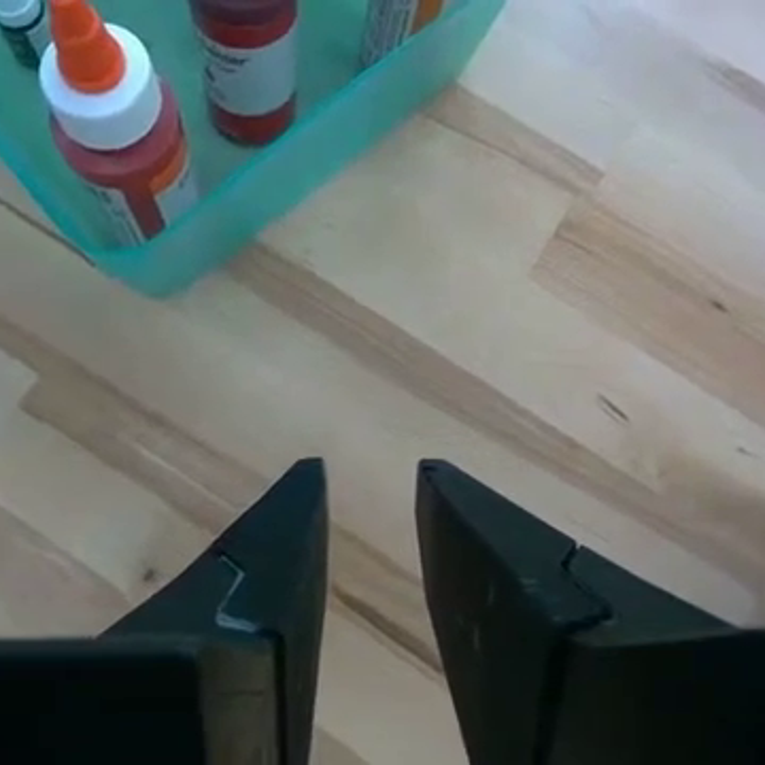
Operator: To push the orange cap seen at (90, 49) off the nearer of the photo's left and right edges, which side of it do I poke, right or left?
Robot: right
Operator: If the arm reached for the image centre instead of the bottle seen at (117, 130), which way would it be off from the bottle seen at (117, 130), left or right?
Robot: right
